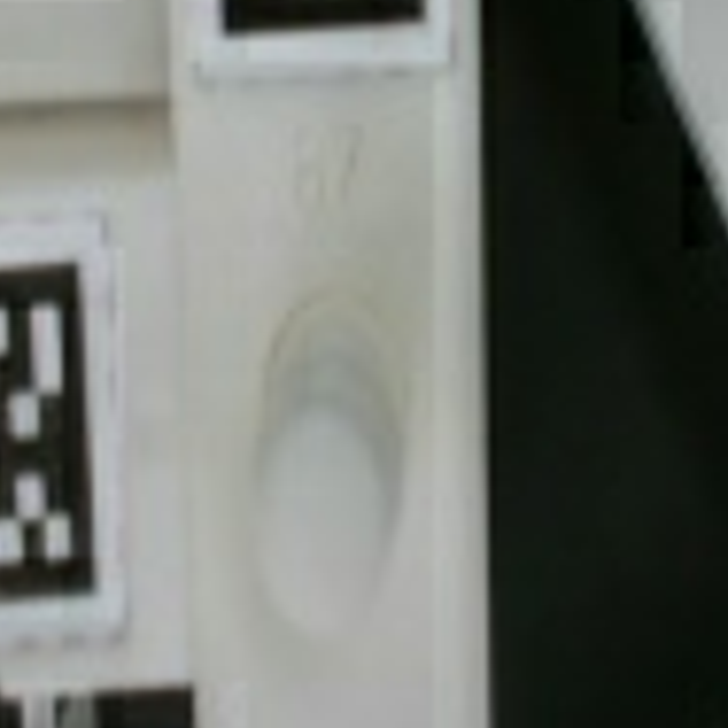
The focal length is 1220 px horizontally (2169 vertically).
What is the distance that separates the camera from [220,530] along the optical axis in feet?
0.413

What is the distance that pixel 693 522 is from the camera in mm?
229

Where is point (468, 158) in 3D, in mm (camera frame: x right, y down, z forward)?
(10, -11, 120)

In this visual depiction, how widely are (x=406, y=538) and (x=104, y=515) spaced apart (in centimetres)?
3.1

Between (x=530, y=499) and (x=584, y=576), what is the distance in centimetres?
1.4

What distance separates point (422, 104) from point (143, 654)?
43 millimetres

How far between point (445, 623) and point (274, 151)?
3.2cm

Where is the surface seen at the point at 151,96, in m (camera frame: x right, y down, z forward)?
(-0.022, -0.016, 0.129)

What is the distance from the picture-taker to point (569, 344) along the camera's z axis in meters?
0.224

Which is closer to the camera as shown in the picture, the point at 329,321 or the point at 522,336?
the point at 329,321

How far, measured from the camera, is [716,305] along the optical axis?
0.727 feet

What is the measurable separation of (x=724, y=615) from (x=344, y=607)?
0.457 ft

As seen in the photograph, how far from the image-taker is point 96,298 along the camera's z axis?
0.125 meters

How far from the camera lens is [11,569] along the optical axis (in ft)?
0.423

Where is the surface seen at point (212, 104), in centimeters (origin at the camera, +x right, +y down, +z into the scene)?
(-1.5, -1.4, 12.0)

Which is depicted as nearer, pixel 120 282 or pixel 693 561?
pixel 120 282

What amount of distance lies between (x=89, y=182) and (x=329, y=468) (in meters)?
0.031

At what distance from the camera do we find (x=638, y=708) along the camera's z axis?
235 millimetres

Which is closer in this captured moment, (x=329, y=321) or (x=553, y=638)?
(x=329, y=321)

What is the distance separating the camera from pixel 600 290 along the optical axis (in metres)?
0.222

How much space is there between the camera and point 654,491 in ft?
0.748
